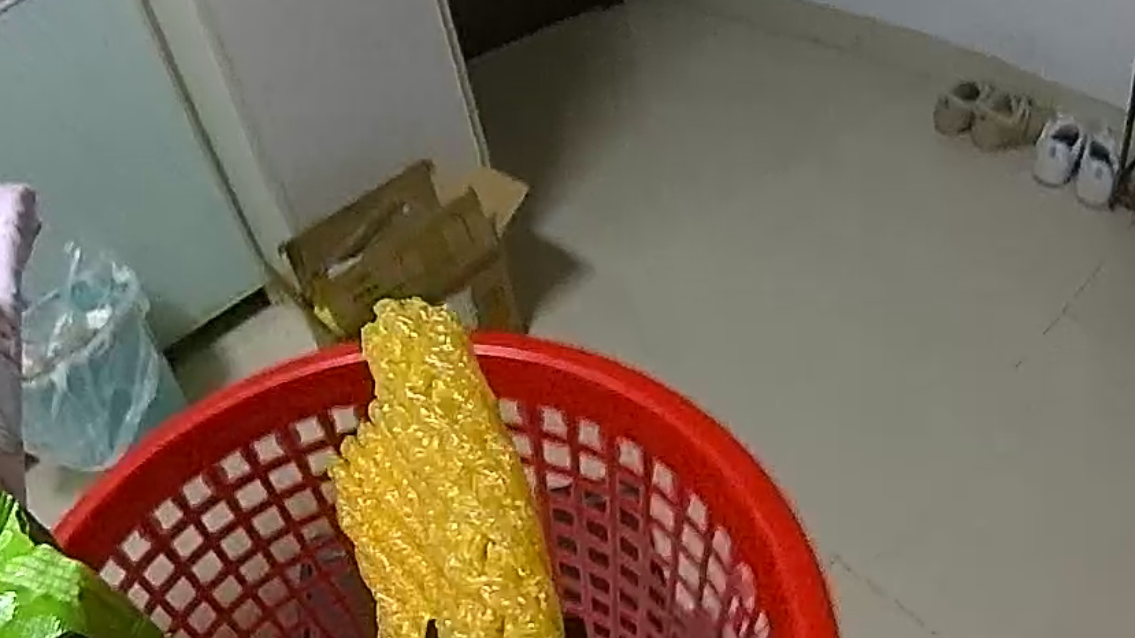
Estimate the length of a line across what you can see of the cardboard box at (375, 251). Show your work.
True size ≈ 29.6 cm
Endpoints: (285, 257), (503, 244)
Size in pixels = √((503 - 285)² + (257 - 244)²) = 218 px
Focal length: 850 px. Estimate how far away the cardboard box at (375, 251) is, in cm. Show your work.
Distance from the camera = focal length × true size / size in pixels = 850 × 29.6 / 218 = 115.4 cm
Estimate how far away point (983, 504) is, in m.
0.88
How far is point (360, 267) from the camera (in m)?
1.03
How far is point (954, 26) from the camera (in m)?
1.47
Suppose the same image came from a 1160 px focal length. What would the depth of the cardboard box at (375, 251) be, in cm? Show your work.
Distance from the camera = focal length × true size / size in pixels = 1160 × 29.6 / 218 = 157.5 cm
